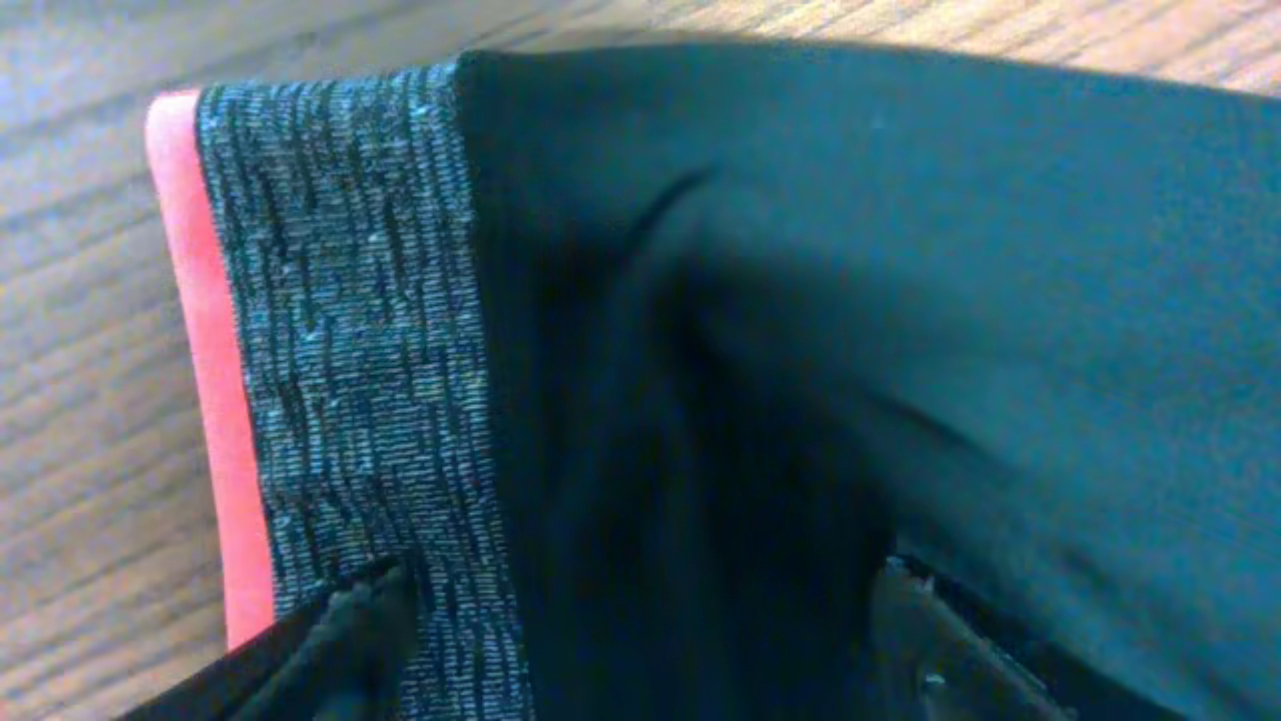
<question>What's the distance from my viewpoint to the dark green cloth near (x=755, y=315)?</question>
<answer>10.3 cm</answer>
